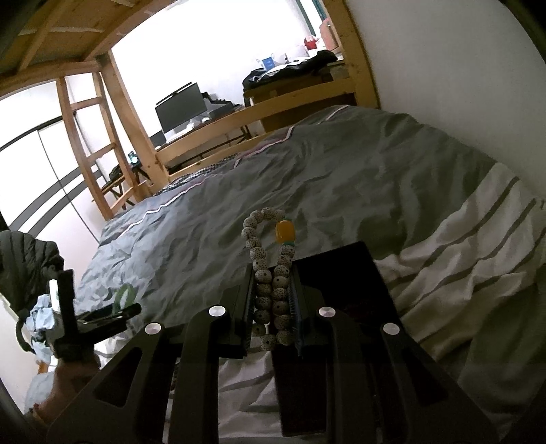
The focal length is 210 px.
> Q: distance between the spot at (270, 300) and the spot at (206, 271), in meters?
approximately 0.296 m
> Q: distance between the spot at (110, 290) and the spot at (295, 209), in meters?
approximately 0.537 m
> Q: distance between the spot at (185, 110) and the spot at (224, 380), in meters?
approximately 2.114 m
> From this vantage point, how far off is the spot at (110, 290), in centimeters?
approximately 42.9 cm
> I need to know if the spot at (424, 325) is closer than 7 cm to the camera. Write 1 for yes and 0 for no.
0
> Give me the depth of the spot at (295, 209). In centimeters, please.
approximately 39.6 cm
